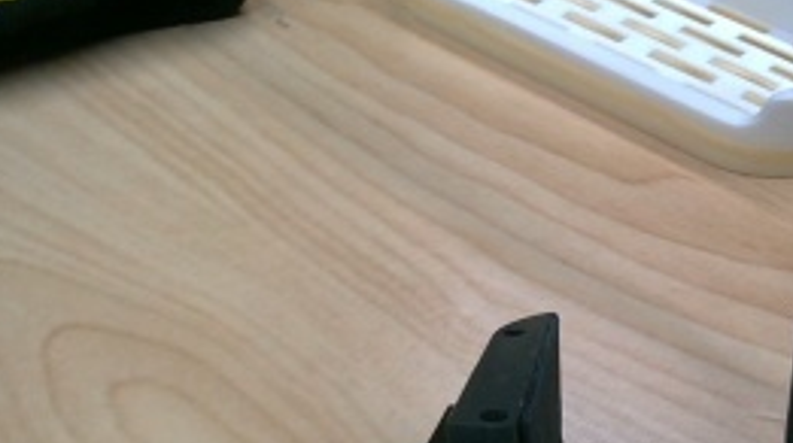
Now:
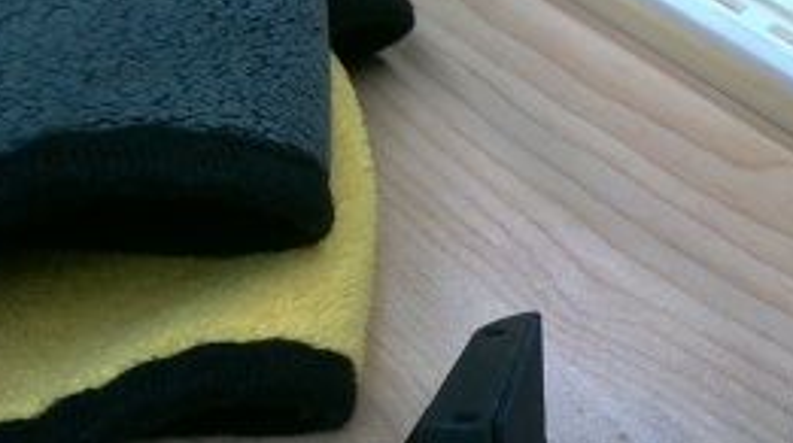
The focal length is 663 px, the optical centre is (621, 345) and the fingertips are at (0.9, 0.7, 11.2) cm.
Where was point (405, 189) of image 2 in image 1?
[313, 237]
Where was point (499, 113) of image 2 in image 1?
[402, 158]
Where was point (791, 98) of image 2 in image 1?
[672, 116]
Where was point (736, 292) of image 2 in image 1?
[628, 300]
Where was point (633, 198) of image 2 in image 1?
[528, 223]
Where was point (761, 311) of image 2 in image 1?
[648, 313]
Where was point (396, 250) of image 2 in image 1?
[306, 293]
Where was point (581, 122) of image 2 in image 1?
[478, 158]
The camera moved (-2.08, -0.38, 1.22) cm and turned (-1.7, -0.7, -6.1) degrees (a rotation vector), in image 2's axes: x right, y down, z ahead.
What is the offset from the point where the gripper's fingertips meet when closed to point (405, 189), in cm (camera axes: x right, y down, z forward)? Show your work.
Same point in image 1: (313, 237)
Lens distortion: small
Corrected for the turn = (313, 237) rotated by (1.7, 0.7, 6.1) degrees = (335, 186)
Parallax in x = 335 - 405 = -70 px
Pixels from centre = 335 - 621 = -286 px
Depth = (focal length * move right - pixels from centre * move ahead) / parallax = (663 * (-2.08) - (-286) * 1.22) / (-70) = (-1379.04 - (-348.92)) / (-70) = -1030.12 / (-70) = 14.7 cm
Right of the camera = (x - centre x) * depth / focal length = (405 - 621) * 14.7 / 663 = -4.8 cm
Down from the camera = (y - centre y) * depth / focal length = (189 - 345) * 14.7 / 663 = -3.5 cm
Offset = (right, down, depth) - fingertips = (-4.8, -3.5, 14.7) - (0.9, 0.7, 11.2) = (-5.7, -4.2, 3.5) cm
Between the fingers? no
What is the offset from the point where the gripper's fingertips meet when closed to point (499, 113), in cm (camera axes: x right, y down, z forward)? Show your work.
Same point in image 1: (402, 158)
Lens distortion: small
Corrected for the turn = (402, 158) rotated by (1.7, 0.7, 6.1) degrees = (431, 115)
Parallax in x = 431 - 499 = -68 px
Pixels from centre = 431 - 621 = -190 px
Depth = (focal length * move right - pixels from centre * move ahead) / parallax = (663 * (-2.08) - (-190) * 1.22) / (-68) = (-1379.04 - (-231.8)) / (-68) = -1147.24 / (-68) = 16.9 cm
Right of the camera = (x - centre x) * depth / focal length = (499 - 621) * 16.9 / 663 = -3.1 cm
Down from the camera = (y - centre y) * depth / focal length = (113 - 345) * 16.9 / 663 = -5.9 cm
Offset = (right, down, depth) - fingertips = (-3.1, -5.9, 16.9) - (0.9, 0.7, 11.2) = (-4.0, -6.6, 5.7) cm
Between the fingers? no
